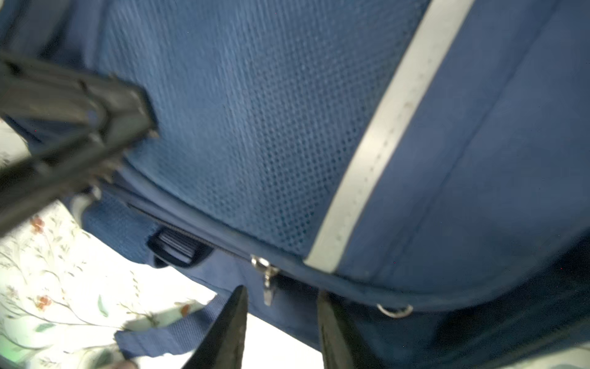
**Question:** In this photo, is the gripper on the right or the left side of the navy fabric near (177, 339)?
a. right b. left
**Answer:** a

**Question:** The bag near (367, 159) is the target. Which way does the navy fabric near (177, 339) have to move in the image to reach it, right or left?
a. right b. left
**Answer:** a

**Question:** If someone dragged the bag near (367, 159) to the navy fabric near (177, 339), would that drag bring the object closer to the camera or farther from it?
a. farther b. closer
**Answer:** a

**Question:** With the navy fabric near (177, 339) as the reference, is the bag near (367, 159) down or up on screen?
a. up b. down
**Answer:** a

